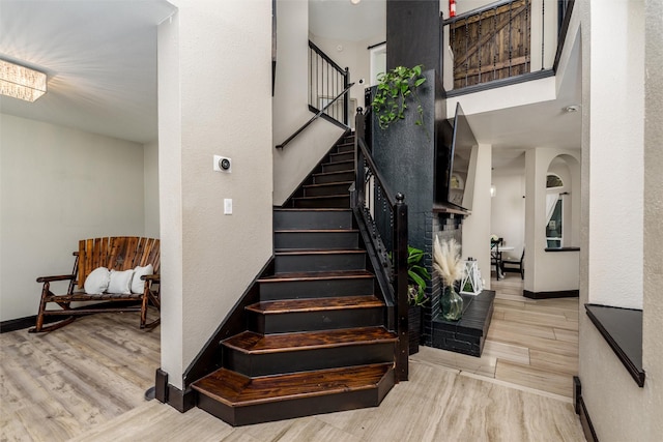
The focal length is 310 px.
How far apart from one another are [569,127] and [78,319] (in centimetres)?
653

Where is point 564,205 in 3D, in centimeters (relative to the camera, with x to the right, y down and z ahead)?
(437, -29, 576)

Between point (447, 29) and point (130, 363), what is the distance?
16.4 feet

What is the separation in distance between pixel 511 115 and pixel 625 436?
3.25 meters

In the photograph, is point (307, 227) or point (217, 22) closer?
point (217, 22)

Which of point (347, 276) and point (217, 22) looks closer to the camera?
point (217, 22)

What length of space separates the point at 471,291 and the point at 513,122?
2189 mm

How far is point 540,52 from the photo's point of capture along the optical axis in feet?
14.0

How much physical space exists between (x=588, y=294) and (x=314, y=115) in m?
3.79

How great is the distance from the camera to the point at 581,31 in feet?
6.33

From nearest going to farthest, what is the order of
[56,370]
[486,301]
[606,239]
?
[606,239]
[56,370]
[486,301]

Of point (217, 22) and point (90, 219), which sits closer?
point (217, 22)

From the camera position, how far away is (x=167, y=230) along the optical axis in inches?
78.2

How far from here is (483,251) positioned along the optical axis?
4.68 m

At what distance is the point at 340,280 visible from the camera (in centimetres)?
257

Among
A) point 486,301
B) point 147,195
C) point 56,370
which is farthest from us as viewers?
point 147,195

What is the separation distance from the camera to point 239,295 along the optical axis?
2.34m

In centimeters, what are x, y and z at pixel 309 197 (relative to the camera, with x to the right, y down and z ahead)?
(-30, -32, 407)

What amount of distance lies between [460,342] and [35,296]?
15.6 feet

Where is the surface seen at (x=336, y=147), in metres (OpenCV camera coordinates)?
(0.07, -1.14, 4.77)

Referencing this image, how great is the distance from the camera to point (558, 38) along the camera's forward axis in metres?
2.74

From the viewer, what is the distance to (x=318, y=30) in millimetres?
5871

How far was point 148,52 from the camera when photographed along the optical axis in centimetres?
227
